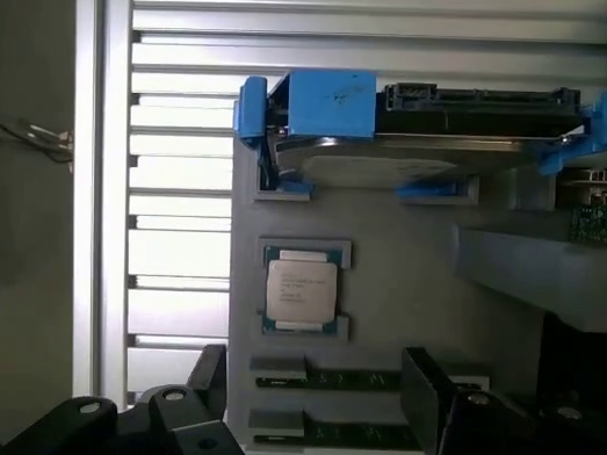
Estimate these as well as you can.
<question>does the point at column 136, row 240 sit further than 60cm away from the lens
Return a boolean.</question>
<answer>false</answer>
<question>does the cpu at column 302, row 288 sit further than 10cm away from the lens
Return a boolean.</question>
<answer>true</answer>
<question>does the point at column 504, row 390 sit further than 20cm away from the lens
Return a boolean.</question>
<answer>true</answer>
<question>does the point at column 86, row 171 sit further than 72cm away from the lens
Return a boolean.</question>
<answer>false</answer>
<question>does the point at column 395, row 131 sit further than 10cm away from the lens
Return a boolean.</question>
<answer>true</answer>
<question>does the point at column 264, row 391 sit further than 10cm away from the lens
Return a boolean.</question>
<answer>true</answer>
